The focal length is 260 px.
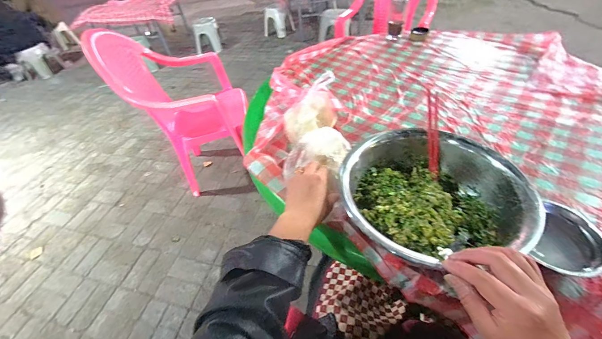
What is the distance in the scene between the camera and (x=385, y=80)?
923 millimetres

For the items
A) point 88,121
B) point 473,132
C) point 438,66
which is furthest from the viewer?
point 88,121

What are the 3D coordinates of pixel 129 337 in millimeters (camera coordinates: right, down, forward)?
(-682, 669, 1036)

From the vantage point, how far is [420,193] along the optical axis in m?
0.47

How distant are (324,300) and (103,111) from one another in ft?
8.45

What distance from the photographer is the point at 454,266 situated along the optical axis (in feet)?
1.04

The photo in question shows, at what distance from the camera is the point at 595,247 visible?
411 mm

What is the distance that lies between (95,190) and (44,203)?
0.890 ft

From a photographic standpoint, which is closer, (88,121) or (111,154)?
(111,154)

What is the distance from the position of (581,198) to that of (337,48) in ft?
3.01

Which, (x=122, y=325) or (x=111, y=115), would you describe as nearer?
(x=122, y=325)

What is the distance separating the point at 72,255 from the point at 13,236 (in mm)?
405

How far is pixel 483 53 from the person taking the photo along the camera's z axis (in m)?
1.00

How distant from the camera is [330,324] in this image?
517 mm

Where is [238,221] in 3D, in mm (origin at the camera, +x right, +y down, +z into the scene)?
(-335, 280, 1395)

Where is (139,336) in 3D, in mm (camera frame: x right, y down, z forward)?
(-641, 665, 1032)

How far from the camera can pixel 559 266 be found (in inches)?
15.47

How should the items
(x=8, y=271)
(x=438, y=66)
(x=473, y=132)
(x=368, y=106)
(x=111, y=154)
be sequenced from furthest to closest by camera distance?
(x=111, y=154)
(x=8, y=271)
(x=438, y=66)
(x=368, y=106)
(x=473, y=132)

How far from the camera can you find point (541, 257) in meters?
0.40

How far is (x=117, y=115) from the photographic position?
2.26 metres

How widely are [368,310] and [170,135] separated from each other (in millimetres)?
1187

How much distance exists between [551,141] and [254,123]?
0.77 meters

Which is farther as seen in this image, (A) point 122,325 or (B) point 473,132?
(A) point 122,325
